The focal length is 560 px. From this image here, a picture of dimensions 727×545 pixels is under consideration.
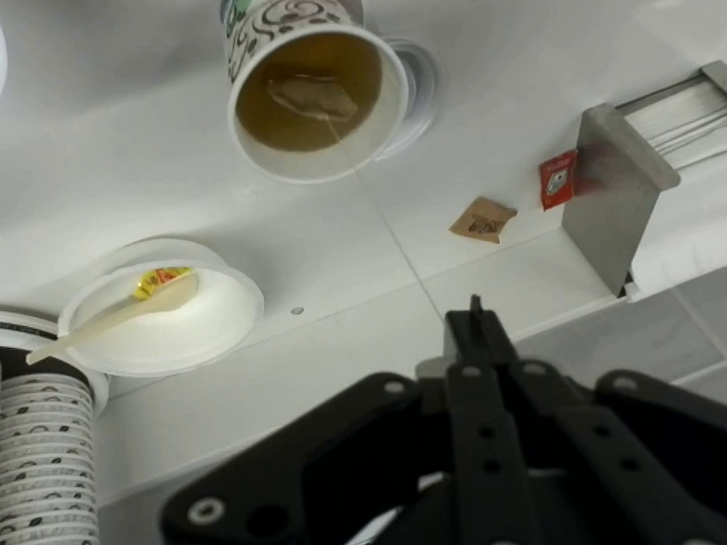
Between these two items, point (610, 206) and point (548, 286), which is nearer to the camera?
point (610, 206)

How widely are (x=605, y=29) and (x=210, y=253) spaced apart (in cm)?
35.8

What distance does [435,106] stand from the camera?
425mm

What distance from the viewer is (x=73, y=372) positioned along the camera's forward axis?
0.51 m

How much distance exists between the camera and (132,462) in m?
0.57

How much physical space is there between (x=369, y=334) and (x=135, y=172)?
30.1cm

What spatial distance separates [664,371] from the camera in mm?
562

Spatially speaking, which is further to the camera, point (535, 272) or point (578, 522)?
point (535, 272)

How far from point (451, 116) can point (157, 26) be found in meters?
0.23

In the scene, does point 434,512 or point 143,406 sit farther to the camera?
point 143,406

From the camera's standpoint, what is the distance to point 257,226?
476 mm

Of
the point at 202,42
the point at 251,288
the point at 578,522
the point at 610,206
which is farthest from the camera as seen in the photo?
the point at 610,206

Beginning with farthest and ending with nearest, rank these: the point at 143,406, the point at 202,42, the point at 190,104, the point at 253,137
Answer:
the point at 143,406 > the point at 190,104 > the point at 202,42 > the point at 253,137

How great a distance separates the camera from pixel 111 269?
0.40 m

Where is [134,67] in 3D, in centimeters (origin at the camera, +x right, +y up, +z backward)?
(-13.8, 12.4, -33.9)

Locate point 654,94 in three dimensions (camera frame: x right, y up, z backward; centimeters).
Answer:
(26.6, 16.2, -50.5)

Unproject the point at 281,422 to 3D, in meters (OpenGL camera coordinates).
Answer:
(-0.084, -0.154, -0.568)

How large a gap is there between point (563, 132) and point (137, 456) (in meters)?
0.53

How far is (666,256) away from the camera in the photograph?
53.5cm

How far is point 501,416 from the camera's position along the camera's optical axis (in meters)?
0.10

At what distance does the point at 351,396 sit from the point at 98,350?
0.41 m

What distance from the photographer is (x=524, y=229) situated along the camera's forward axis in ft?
2.02

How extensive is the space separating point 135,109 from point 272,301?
25.1 cm
